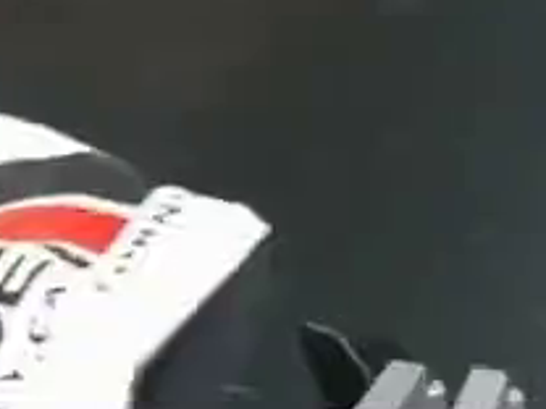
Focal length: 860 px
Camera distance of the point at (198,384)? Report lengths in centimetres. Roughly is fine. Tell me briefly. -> The point at (198,384) sits 32 cm from the camera.
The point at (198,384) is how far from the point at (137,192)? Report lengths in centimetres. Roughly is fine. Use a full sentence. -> Going straight from the point at (137,192) to the point at (198,384) covers 12 cm.
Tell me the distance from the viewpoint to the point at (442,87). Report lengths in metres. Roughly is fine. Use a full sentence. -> From the lens, the point at (442,87) is about 0.40 m away.
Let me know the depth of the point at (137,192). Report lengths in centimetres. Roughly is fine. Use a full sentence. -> Seen from the camera, the point at (137,192) lies at a depth of 41 cm.
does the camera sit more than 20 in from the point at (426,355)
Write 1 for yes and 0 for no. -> 0
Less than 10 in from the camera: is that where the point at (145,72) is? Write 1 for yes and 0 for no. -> 0
